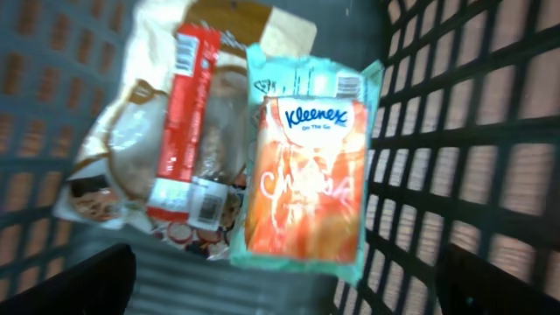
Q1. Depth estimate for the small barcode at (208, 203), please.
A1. 23.1 cm

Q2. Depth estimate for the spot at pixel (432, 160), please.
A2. 16.2 cm

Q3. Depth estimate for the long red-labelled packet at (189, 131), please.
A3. 22.7 cm

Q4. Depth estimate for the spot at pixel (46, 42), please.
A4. 18.4 cm

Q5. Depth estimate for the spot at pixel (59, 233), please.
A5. 22.7 cm

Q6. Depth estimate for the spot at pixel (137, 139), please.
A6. 24.6 cm

